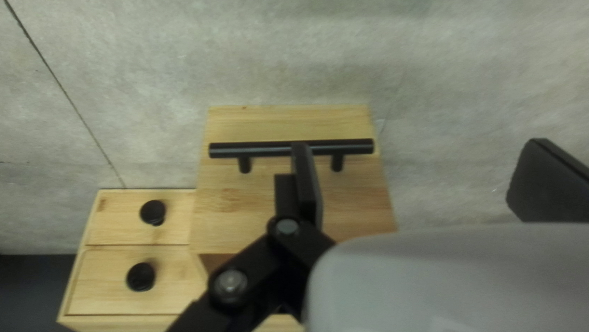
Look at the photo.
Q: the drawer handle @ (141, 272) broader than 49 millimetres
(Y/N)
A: N
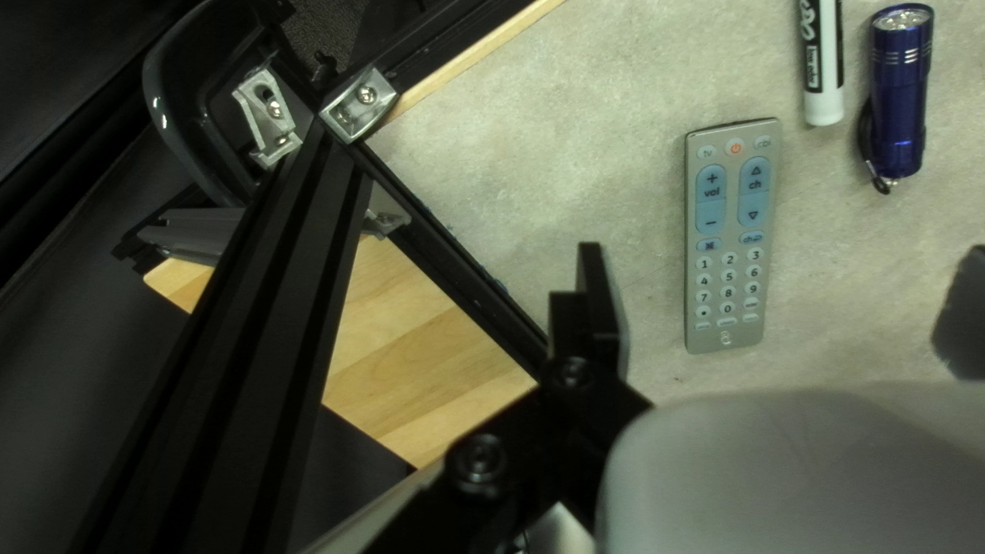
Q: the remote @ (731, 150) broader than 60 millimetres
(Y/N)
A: N
